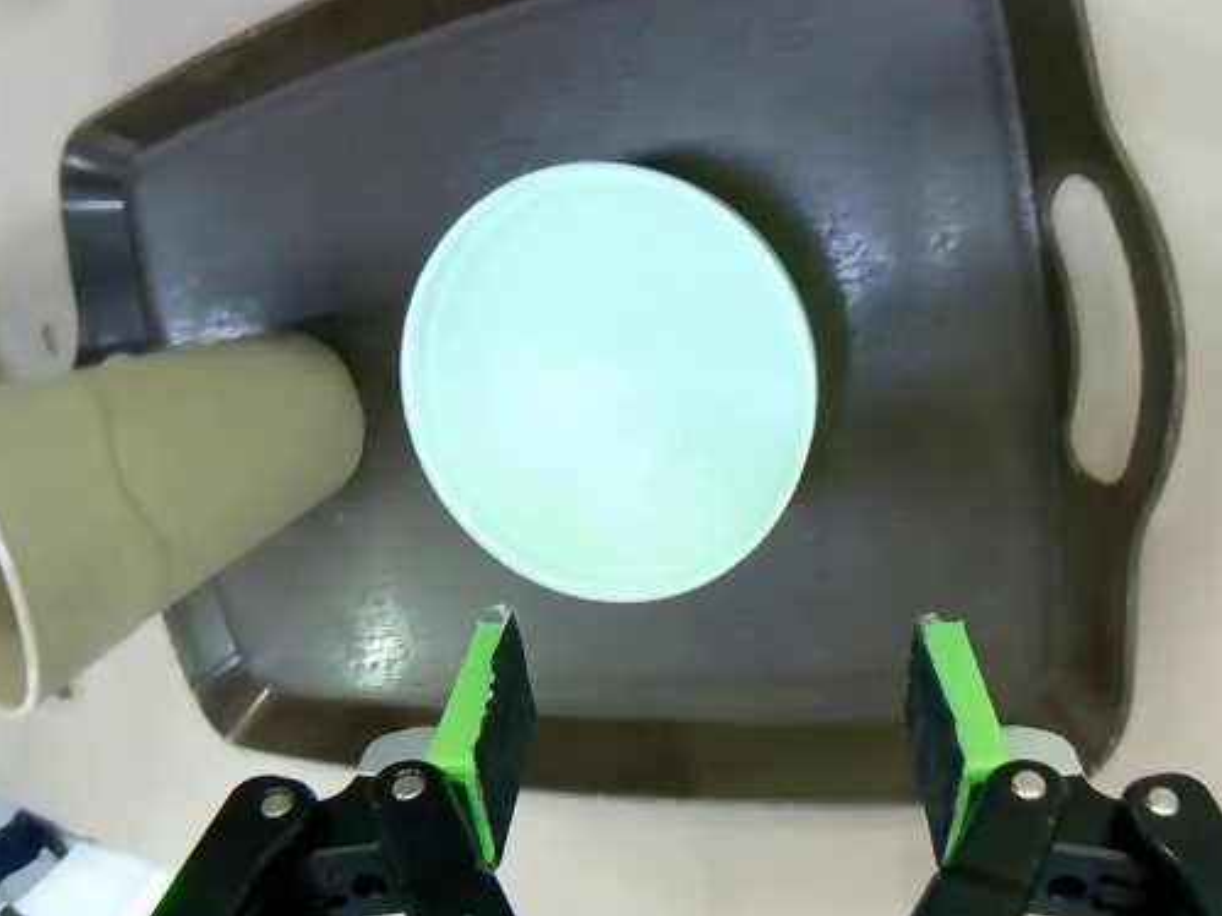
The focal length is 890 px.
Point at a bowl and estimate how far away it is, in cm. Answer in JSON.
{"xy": [608, 407], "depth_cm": 27.0}
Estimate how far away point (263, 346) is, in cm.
28.1
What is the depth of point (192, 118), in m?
0.300
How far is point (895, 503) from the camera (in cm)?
26.8
